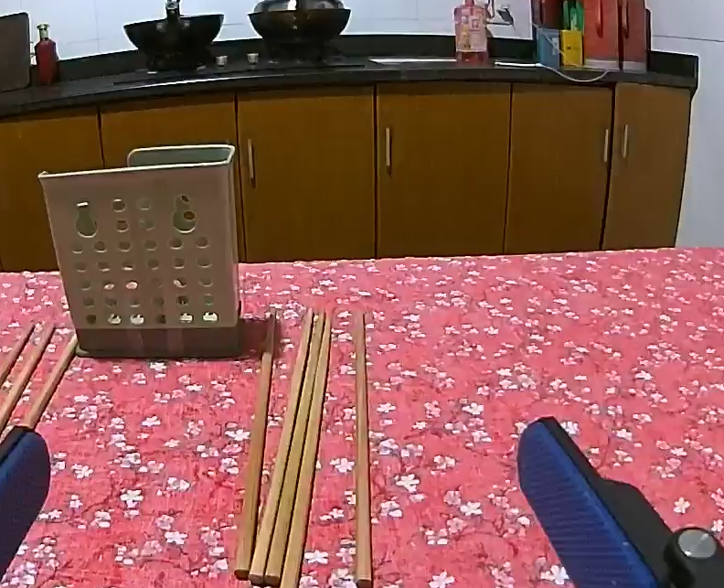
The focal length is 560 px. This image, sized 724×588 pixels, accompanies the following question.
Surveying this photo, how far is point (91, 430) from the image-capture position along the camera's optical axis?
315mm

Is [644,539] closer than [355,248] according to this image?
Yes

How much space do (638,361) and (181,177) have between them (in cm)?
35.8

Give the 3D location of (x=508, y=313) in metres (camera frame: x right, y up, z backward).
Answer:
(0.128, -0.017, -0.480)

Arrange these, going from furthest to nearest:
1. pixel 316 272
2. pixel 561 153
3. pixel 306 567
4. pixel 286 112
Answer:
pixel 561 153, pixel 286 112, pixel 316 272, pixel 306 567

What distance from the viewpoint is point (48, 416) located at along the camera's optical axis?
32.2 cm

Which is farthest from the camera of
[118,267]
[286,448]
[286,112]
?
[286,112]

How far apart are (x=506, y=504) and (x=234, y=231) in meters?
0.25

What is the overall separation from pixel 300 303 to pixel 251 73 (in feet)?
3.84

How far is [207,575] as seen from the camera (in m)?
0.23

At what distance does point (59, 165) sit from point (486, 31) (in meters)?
1.57

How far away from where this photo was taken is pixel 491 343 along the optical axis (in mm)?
429

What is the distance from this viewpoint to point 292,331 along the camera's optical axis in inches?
17.40

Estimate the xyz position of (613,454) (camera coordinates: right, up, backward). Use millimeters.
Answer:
(151, -95, -302)

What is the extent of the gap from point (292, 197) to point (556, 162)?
83.5 cm

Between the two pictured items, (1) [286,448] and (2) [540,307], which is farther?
(2) [540,307]

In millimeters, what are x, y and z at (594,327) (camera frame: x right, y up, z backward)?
(199, -30, -452)

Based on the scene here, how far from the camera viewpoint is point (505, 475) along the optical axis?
294 millimetres

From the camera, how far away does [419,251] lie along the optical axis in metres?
1.72

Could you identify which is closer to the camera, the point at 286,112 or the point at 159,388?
the point at 159,388

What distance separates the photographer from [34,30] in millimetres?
1667

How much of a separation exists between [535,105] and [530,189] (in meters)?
0.26

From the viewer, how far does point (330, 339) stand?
1.399ft
